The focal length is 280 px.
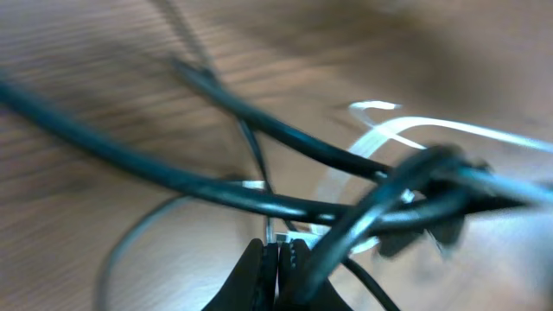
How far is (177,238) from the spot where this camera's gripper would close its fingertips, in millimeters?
139

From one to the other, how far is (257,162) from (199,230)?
73 mm

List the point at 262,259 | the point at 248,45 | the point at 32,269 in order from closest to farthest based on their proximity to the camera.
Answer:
the point at 262,259 → the point at 32,269 → the point at 248,45

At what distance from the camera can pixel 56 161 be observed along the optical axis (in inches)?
7.68

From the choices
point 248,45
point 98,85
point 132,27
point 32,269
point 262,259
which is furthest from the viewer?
point 248,45

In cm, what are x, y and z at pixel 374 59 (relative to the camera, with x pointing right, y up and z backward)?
(11.2, 11.3, -32.6)

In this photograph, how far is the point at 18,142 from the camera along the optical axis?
0.190m

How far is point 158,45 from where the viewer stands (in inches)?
9.51

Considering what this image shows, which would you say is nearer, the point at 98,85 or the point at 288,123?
the point at 98,85

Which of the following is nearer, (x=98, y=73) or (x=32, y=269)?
(x=32, y=269)

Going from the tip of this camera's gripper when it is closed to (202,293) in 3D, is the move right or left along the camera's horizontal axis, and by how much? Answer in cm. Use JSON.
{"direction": "left", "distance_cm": 5.5}

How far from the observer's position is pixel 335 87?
0.296 metres

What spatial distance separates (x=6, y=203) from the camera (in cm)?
18.0

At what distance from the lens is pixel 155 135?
0.222 meters

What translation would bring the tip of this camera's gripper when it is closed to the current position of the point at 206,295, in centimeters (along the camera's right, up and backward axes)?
(-5.2, -7.0, -11.0)

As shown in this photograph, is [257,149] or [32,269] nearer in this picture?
[32,269]

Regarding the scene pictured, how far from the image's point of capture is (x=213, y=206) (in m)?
0.223

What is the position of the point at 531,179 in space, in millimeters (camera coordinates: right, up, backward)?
(338, -31, -370)

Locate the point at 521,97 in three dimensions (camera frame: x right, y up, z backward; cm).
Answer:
(36.0, 8.7, -41.1)

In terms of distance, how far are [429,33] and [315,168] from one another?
269 millimetres

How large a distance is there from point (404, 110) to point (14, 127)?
0.354 metres

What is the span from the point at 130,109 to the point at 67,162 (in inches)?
2.27

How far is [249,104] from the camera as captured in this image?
256 millimetres

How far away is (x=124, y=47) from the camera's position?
9.12 inches

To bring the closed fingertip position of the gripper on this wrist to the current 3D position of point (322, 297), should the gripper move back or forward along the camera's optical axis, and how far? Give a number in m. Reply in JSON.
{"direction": "back", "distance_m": 0.035}

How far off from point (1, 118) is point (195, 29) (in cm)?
16.0
